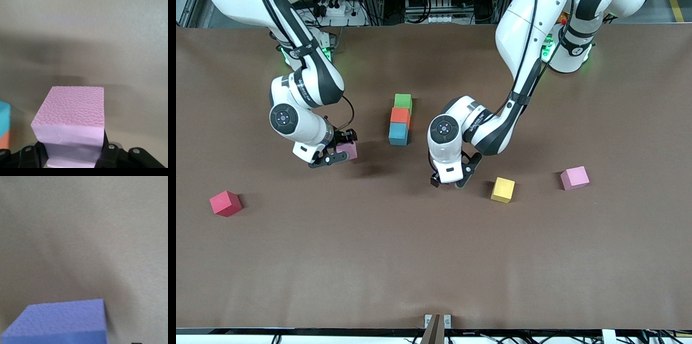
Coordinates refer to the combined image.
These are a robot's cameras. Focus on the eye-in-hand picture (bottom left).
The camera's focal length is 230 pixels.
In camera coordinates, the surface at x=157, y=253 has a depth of 7 in.
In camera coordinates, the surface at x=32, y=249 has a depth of 7 in.
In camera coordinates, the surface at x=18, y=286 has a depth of 7 in.
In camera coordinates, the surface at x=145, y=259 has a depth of 7 in.
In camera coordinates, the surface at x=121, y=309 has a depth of 7 in.
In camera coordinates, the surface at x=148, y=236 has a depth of 7 in.
